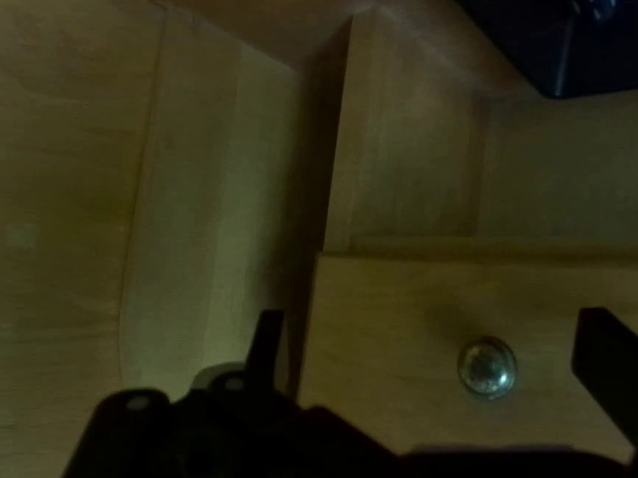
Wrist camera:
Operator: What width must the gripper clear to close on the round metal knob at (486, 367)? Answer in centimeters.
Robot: 2.0 cm.
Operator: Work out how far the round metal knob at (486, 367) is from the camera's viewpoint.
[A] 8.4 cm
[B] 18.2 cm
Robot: B
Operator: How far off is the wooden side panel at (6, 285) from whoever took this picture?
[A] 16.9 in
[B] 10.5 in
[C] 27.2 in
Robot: B
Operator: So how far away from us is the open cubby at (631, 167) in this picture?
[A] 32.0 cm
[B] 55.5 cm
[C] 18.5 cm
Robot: A
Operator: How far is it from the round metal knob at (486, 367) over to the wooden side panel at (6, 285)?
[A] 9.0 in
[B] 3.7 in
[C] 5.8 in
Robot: A
